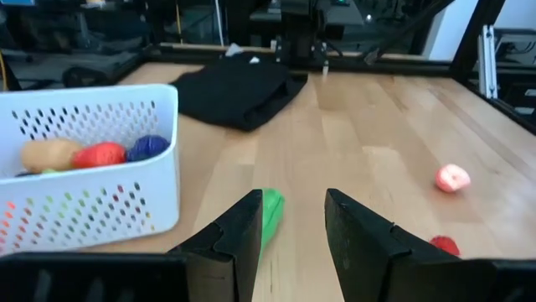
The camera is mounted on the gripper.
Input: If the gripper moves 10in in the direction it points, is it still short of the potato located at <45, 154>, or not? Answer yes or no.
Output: no
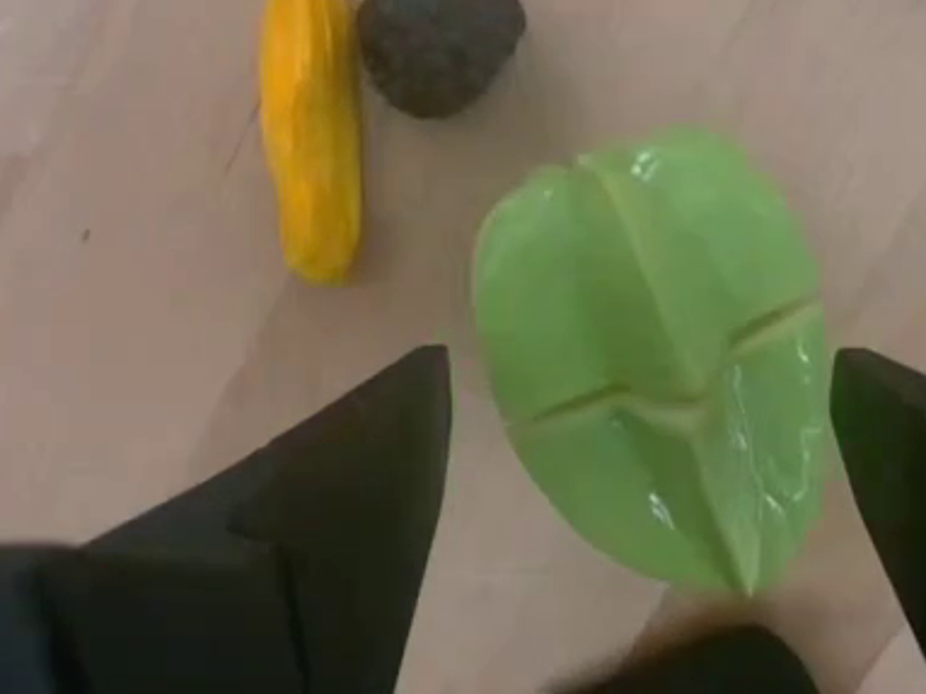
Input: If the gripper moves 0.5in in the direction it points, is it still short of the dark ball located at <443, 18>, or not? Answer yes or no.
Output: yes
